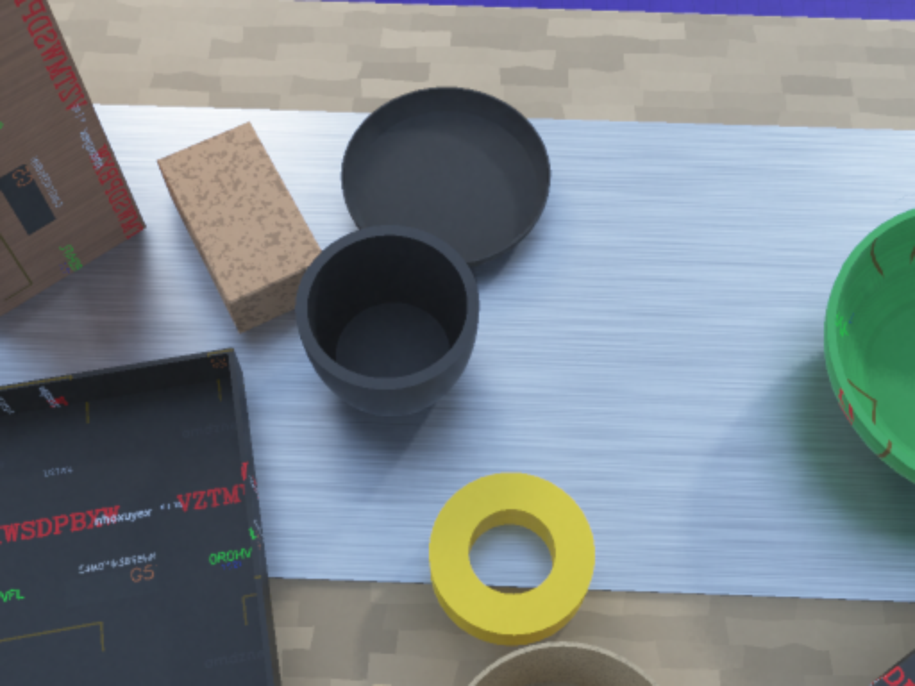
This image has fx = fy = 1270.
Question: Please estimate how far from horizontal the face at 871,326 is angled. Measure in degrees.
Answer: 40°.

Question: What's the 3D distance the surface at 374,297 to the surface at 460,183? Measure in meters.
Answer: 0.07 m.

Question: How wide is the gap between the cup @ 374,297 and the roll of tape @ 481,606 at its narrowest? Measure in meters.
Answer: 0.03 m.

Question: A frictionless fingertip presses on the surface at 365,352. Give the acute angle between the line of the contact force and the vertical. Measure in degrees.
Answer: 0°.

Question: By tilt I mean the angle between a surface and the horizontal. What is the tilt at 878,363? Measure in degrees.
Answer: 1°.

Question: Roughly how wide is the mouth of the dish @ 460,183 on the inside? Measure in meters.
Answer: 0.09 m.

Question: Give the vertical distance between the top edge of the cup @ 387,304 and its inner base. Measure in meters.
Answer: 0.04 m.

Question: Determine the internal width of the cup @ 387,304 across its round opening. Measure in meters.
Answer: 0.06 m.

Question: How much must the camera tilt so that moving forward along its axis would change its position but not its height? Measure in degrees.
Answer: 65°.

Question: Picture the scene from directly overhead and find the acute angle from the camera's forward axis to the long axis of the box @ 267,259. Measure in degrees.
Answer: 28°.

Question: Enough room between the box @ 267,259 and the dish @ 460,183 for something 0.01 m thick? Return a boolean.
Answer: True

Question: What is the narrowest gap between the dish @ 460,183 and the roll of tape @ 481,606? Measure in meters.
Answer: 0.09 m.

